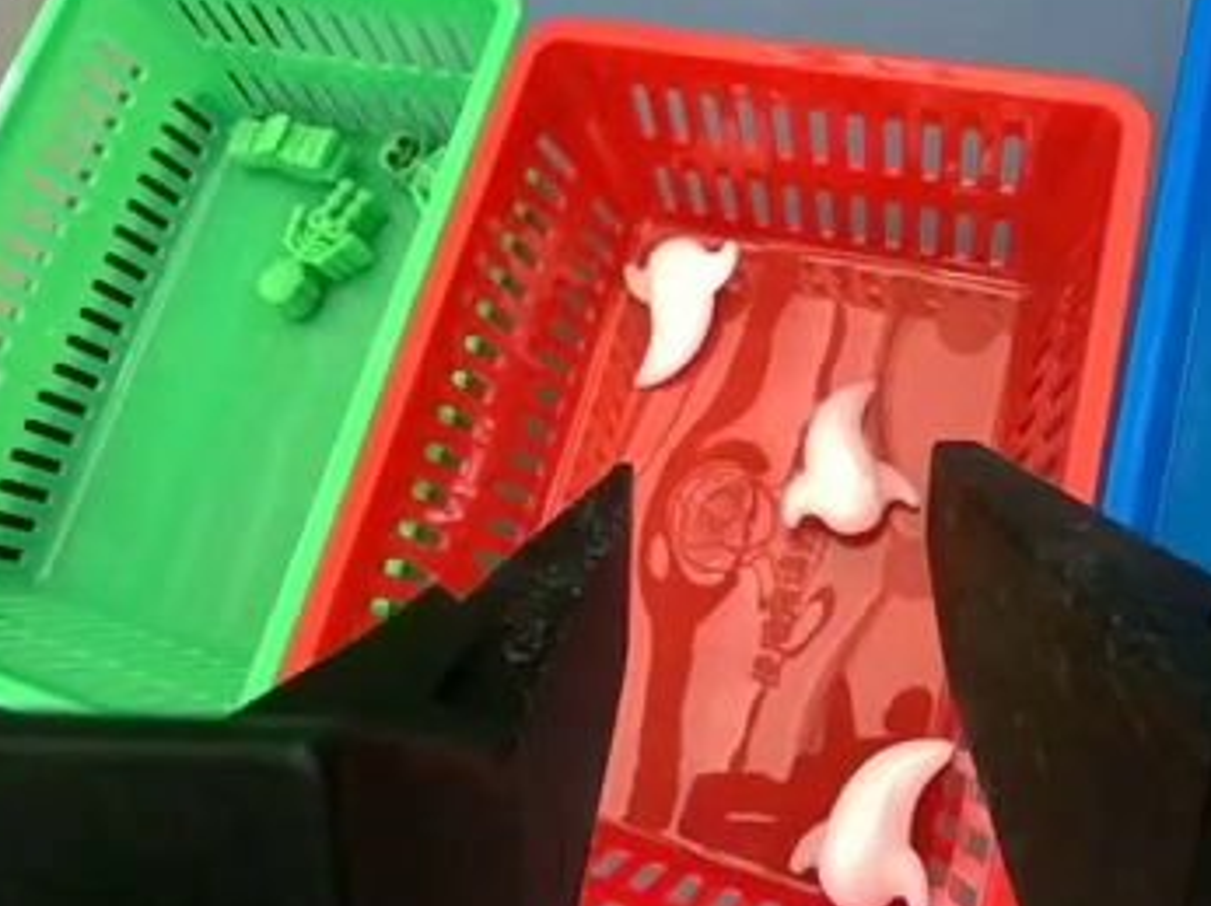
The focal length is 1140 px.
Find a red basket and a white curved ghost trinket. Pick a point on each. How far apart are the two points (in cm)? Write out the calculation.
Red basket: at (925, 187), depth ≈ 21.4 cm
White curved ghost trinket: at (677, 281), depth ≈ 23.8 cm
Gap across the image ≈ 4.9 cm
Depth gap = 23.8 − 21.4 = 2.4 cm
Distance = √(gap across the image² + depth gap²) = √(4.9² + 2.4²) = 5.5 cm
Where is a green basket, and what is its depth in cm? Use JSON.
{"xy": [54, 522], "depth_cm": 25.6}
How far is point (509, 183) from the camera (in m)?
0.21
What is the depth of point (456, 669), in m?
0.06
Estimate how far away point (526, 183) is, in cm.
21.7
